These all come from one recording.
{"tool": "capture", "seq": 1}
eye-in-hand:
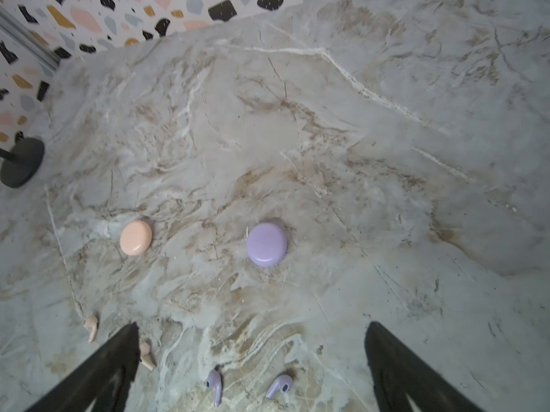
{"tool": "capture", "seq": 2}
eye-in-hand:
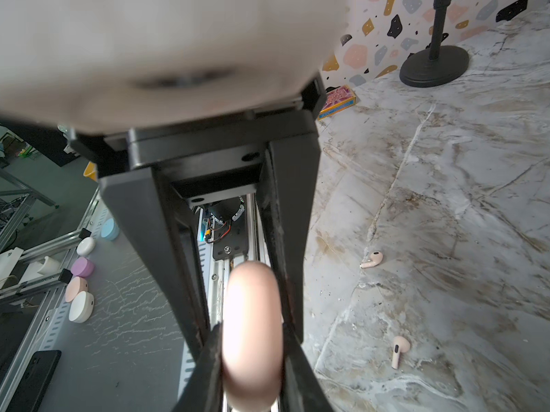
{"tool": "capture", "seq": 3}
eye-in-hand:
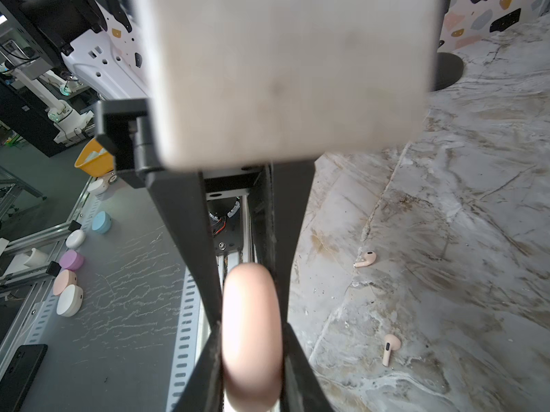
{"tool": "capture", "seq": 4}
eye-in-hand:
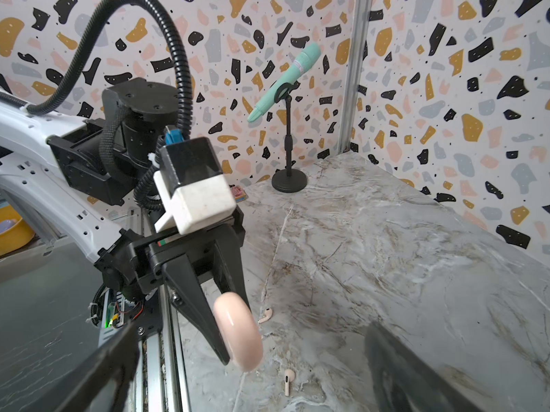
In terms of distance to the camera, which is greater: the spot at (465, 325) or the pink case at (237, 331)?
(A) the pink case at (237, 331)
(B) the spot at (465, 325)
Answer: B
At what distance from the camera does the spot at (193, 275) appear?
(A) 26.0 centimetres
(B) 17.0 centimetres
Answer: B
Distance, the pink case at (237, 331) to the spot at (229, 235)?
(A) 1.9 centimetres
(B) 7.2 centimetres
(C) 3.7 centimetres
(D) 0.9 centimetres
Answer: B
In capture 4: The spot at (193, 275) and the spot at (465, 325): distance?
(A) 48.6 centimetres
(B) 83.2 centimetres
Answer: A
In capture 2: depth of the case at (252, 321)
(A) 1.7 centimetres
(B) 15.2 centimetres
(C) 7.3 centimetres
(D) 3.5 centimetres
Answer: C
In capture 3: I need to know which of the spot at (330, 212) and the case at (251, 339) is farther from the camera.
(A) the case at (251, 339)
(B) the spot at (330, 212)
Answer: B
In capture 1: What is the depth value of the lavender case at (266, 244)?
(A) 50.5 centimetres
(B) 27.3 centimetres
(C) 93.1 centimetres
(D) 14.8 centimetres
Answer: B
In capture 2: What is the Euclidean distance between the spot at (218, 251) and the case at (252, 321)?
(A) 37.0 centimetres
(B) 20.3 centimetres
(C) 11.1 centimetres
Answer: A
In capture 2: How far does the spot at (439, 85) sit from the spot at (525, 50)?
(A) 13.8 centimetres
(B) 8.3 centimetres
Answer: A
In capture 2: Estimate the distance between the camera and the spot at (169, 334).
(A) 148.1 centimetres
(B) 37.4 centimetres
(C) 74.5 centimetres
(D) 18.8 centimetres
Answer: B
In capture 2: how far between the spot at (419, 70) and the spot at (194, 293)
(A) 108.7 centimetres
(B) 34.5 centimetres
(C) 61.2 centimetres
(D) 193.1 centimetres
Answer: C
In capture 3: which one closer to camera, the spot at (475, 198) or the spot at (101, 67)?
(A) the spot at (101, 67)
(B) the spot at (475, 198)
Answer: A
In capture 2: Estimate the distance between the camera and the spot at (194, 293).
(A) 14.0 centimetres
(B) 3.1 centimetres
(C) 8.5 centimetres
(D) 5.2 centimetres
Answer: C
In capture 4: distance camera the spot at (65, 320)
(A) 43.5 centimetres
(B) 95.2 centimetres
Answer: A
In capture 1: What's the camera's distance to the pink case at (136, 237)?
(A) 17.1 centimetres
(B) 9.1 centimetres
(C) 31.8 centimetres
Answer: C
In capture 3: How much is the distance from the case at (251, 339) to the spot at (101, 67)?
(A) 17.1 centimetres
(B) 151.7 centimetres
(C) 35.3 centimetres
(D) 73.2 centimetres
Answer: C
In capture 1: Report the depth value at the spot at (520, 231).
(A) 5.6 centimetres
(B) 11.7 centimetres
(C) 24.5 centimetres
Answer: C
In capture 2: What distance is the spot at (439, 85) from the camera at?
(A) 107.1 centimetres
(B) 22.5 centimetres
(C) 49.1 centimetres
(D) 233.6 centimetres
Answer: C
